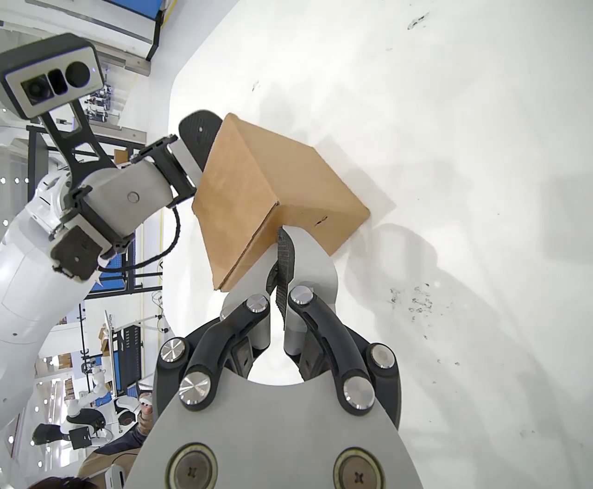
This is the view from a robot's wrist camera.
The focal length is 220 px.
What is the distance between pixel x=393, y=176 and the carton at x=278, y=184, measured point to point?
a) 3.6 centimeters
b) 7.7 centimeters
b
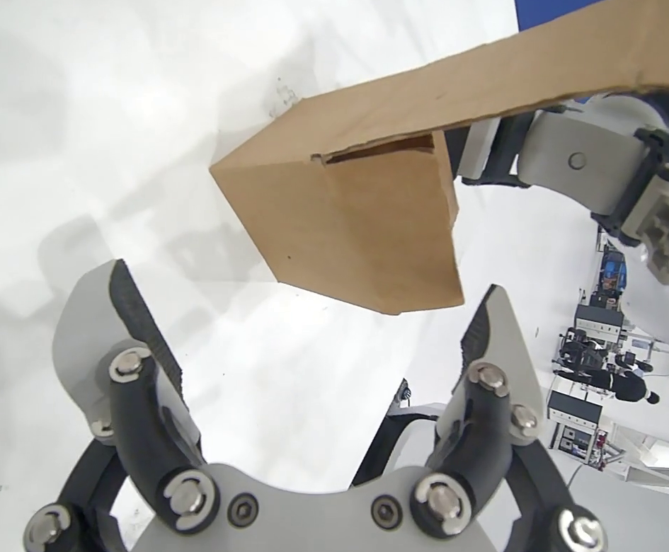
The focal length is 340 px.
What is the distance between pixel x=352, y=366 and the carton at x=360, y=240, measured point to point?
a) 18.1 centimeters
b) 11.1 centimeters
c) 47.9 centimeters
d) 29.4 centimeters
a
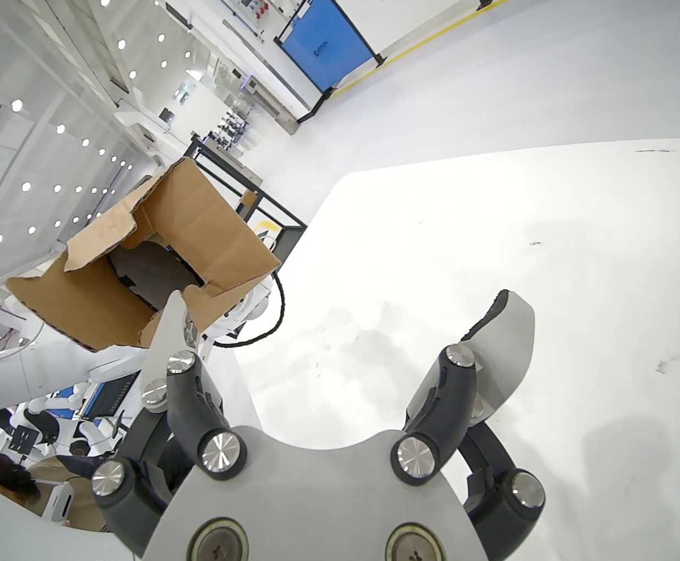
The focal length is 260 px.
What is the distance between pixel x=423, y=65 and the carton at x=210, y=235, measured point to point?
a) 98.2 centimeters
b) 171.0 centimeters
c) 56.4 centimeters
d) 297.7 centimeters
d
